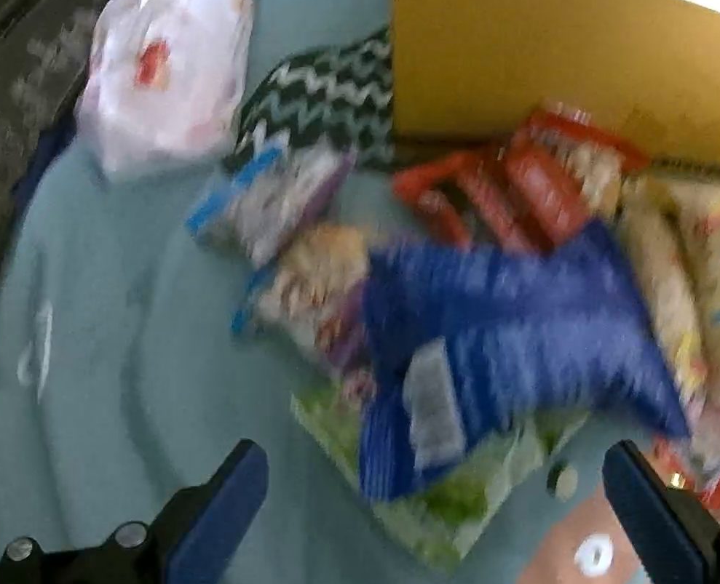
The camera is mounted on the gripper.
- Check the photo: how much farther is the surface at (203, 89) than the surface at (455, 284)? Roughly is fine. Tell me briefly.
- I'd say 10 centimetres.
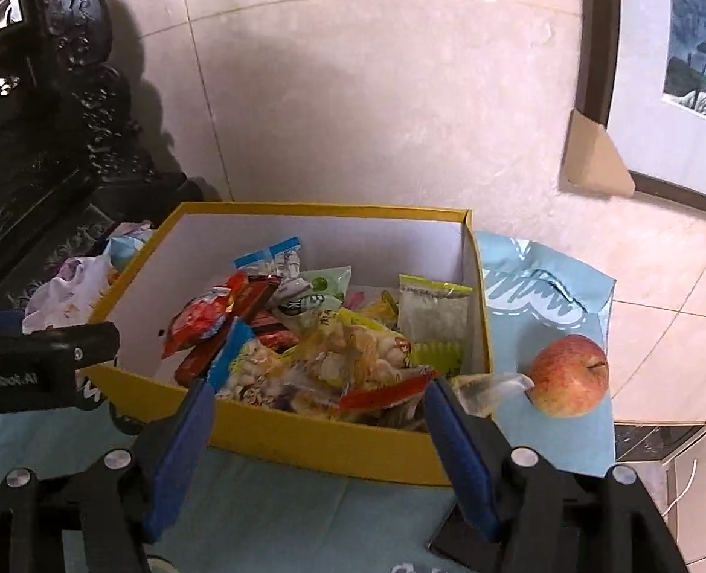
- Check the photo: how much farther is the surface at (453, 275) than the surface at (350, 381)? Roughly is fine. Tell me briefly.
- I'd say 16 centimetres.
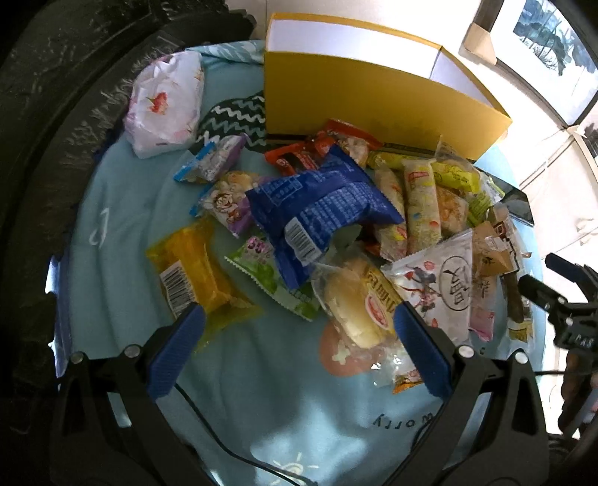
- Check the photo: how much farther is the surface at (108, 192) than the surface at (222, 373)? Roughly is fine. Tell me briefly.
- I'd say 3 centimetres.
